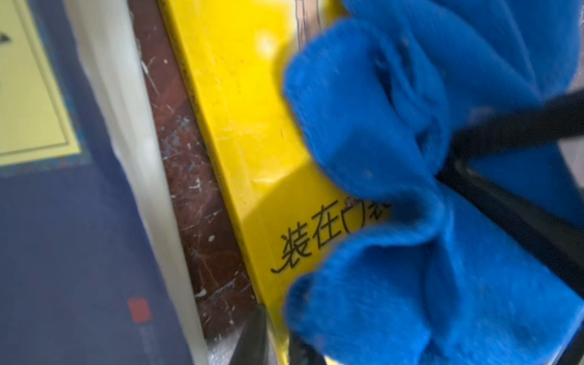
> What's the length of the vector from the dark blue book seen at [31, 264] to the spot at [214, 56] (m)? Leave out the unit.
0.079
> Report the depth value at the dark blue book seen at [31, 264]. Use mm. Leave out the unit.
63
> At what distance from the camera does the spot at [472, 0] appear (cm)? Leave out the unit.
8.9
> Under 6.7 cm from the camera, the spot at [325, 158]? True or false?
false
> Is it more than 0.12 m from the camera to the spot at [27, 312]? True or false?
false
